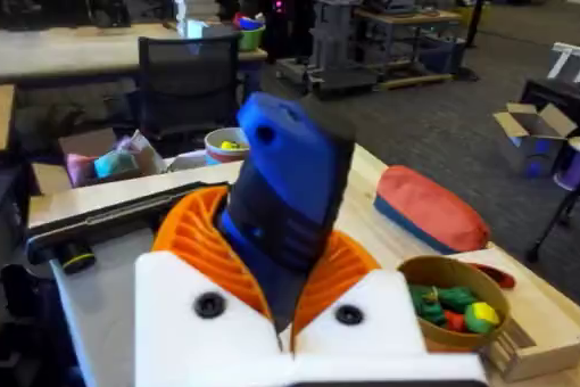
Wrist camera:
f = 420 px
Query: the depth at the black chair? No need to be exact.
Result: Approx. 6 ft.
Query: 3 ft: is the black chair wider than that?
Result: No.
